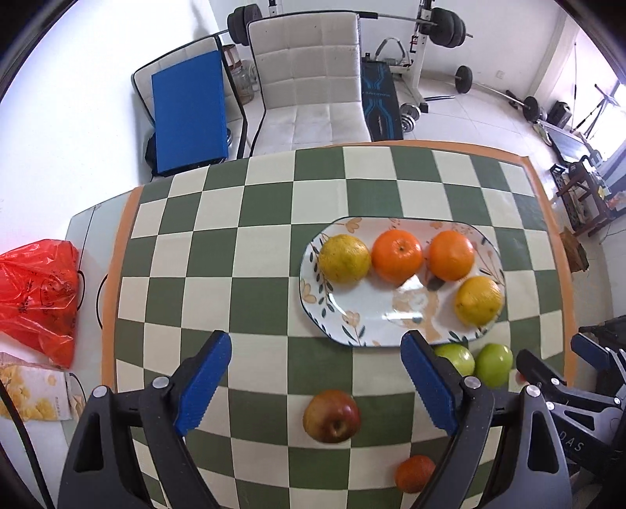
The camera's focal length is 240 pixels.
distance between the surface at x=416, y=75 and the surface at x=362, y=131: 126.5 cm
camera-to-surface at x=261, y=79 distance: 70.5 cm
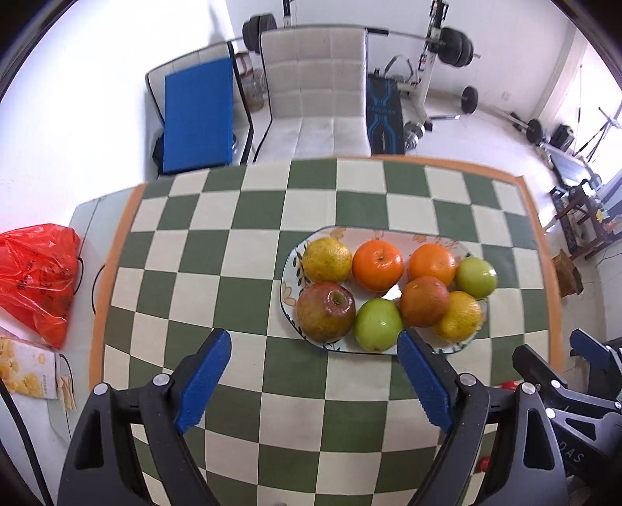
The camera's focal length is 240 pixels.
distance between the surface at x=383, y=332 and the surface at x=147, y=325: 34.4 cm
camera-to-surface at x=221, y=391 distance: 26.6 cm
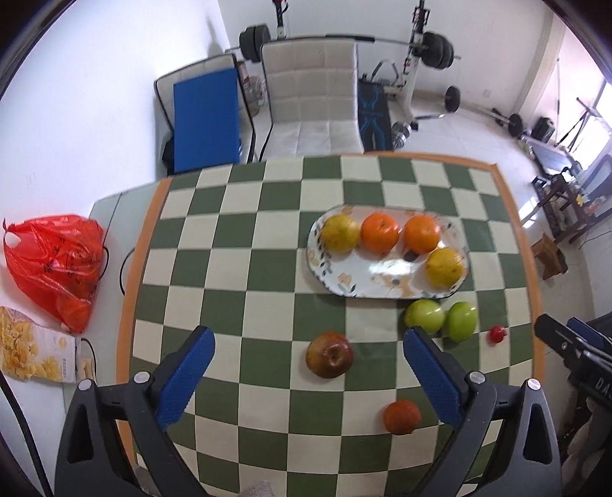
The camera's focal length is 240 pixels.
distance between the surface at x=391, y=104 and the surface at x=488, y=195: 181.6 cm
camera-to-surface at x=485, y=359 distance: 28.8 cm
